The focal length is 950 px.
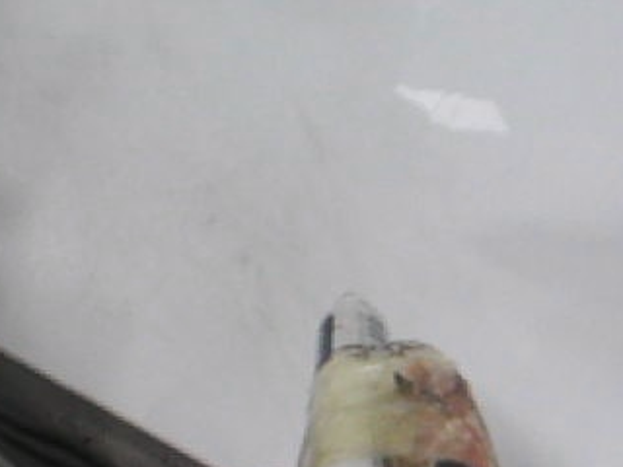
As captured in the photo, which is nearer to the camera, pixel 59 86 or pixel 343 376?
pixel 343 376

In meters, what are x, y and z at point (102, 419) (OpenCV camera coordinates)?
(-0.085, 0.076, 0.389)

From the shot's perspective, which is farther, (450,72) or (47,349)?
(47,349)

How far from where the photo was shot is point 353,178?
294mm

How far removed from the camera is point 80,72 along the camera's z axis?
374 millimetres

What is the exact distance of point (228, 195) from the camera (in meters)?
0.330

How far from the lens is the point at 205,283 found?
342mm

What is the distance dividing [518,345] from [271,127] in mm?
110

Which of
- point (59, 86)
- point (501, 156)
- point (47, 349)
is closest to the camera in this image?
point (501, 156)

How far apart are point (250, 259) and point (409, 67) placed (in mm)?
90

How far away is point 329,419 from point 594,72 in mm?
148

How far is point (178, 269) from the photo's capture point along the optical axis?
0.351 m

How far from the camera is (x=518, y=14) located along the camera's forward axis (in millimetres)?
254

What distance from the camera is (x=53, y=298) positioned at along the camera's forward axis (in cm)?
40.2

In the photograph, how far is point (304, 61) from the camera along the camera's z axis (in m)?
0.302

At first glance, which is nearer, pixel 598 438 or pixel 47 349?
pixel 598 438

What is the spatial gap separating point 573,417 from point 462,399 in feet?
0.425

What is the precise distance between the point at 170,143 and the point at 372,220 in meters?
0.093

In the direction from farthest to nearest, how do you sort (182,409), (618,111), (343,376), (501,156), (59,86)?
(59,86), (182,409), (501,156), (618,111), (343,376)

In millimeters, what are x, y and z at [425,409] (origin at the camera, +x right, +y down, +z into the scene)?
(16, 24, 129)

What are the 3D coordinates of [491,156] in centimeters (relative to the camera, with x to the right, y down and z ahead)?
(5.0, -2.1, 26.3)

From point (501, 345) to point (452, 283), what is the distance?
2.3 cm

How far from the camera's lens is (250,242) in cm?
32.5
